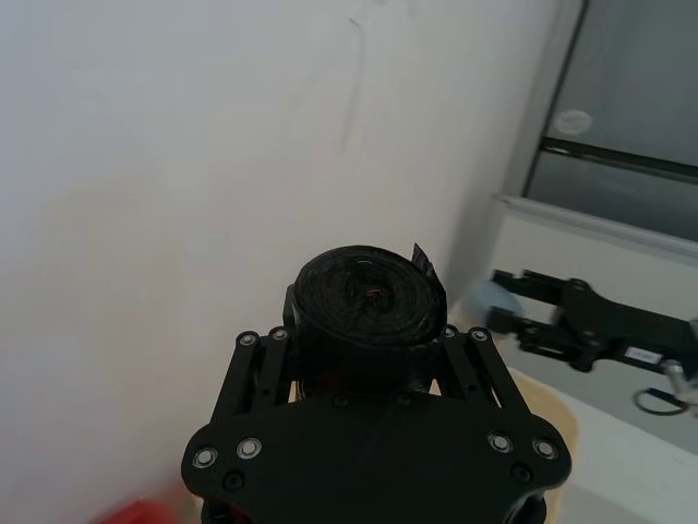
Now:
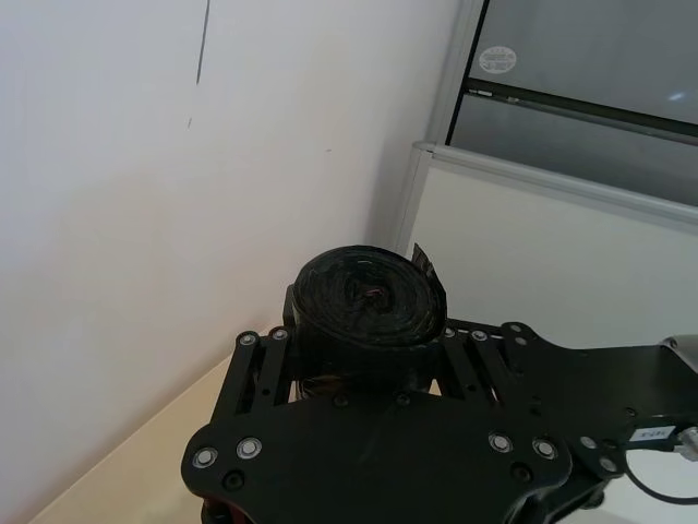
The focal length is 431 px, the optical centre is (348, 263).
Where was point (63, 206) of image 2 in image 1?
[260, 239]
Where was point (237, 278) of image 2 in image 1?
hidden
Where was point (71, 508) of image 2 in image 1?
hidden
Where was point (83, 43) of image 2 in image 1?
[286, 145]
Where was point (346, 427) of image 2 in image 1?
on the gripper
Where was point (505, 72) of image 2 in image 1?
[581, 133]
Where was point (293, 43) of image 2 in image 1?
[400, 128]
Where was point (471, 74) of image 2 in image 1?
[548, 134]
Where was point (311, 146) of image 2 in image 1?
[406, 200]
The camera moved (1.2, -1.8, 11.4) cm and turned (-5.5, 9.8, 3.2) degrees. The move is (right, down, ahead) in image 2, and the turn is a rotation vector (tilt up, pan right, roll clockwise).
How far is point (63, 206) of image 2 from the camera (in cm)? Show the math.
In image 1: (260, 239)
Lens distortion: small
With the camera's turn undone = (260, 239) rotated by (5.5, -9.8, -3.2) degrees = (176, 202)
Shift in x = 176 − 63 = 113 px
Pixels from centre = 176 − 348 = -172 px
Depth = (focal length × move right − pixels from centre × move ahead) ÷ shift = (431 × 1.2 − (-172) × 11.4) ÷ 113 = (517.2 − (-1960.8)) ÷ 113 = 2478 ÷ 113 = 21.9 cm
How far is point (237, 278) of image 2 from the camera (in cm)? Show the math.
In image 1: hidden, so can't triangulate
Depth by eye ≈ 40.0 cm
